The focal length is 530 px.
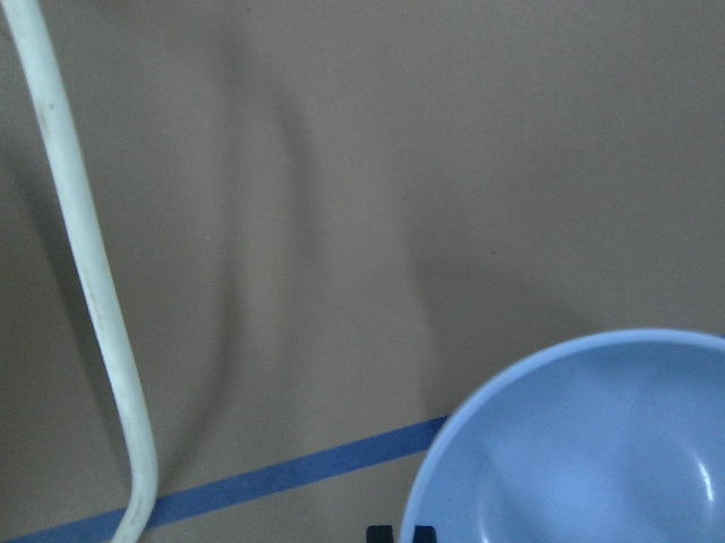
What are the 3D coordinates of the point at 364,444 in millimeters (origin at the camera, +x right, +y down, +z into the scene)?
(1, 60, 184)

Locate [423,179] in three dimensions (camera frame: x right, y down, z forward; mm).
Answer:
(20, -32, 178)

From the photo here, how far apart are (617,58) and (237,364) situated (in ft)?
0.54

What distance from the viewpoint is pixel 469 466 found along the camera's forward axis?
17.8 cm

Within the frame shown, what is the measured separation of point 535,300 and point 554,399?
0.03 m

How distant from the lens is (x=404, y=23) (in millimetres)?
174

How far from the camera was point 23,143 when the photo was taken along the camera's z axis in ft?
0.58

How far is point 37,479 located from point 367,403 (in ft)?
0.39

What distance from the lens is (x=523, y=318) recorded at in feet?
0.59

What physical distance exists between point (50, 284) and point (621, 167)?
199 mm

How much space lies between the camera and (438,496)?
0.576 ft

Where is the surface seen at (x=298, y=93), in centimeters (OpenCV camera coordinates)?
(-2.1, -6.1, 17.6)

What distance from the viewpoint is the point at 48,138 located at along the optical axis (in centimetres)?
12.2

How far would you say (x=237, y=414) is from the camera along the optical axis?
18.4cm

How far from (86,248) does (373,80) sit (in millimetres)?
103

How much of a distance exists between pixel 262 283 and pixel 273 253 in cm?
1.1

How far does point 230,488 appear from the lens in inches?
7.30

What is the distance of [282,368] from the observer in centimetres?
18.2
